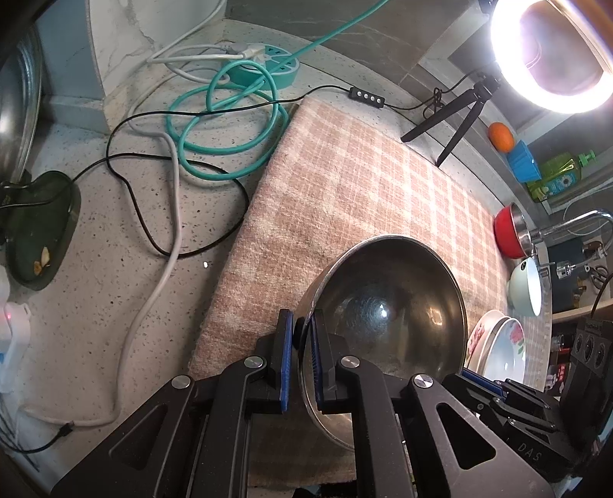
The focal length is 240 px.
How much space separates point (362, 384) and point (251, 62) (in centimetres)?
28.2

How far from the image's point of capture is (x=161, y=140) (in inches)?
8.14

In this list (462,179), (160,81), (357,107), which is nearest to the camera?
(160,81)

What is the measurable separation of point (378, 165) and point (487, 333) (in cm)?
24.4

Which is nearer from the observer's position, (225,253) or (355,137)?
(225,253)

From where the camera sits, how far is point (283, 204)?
198mm

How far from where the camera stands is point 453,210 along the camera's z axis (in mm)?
302

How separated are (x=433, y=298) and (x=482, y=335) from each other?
0.135m

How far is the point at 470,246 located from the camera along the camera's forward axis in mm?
295

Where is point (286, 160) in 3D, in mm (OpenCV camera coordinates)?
(-18, -82, 207)

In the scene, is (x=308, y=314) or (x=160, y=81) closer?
(x=308, y=314)

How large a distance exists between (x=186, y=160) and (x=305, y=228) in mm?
143

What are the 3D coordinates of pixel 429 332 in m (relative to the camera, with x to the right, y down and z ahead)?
(0.102, 0.068, 0.168)

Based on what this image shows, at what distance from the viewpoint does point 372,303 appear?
16.6 centimetres

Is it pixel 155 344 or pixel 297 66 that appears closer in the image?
pixel 155 344

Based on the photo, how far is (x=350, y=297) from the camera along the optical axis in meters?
0.160

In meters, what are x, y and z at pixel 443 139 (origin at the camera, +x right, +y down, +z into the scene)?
(0.290, -0.234, 0.401)

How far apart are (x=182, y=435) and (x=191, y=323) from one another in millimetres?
145

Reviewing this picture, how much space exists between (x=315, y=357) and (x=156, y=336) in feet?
0.508

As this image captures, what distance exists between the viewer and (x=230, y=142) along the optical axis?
237 millimetres

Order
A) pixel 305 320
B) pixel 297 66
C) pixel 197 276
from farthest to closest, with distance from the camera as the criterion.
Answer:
pixel 297 66 → pixel 197 276 → pixel 305 320

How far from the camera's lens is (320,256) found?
0.660ft

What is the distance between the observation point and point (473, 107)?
9.97 inches
